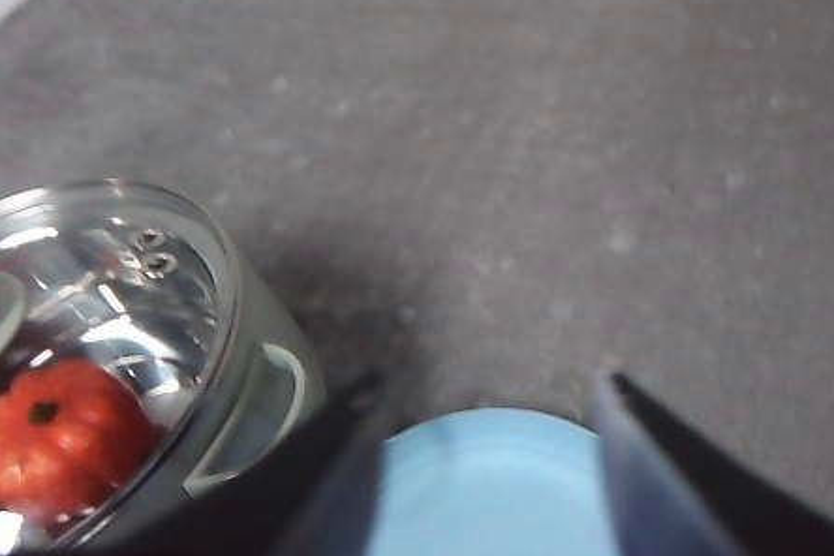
Teleop check — nudging the hand 20 inches forward, would it still be short of the blue plate near x=479, y=532?
No.
To grab the pumpkin near x=57, y=440, do I steer left or right?
To reach the pumpkin near x=57, y=440, the hand has to go left.
Where along the depth axis is the pumpkin near x=57, y=440, counting from the camera?
The camera is separated from the pumpkin near x=57, y=440 by 15.8 inches.
What horizontal-and-vertical displacement aligns the gripper with the blue plate near x=479, y=532?
Getting the TCP in line with the blue plate near x=479, y=532 takes 0.3 inches left and 9.0 inches down.
To center the gripper's aim on the pumpkin near x=57, y=440, which vertical direction in the camera picture?
In image space, the end effector points at the pumpkin near x=57, y=440 after moving down.
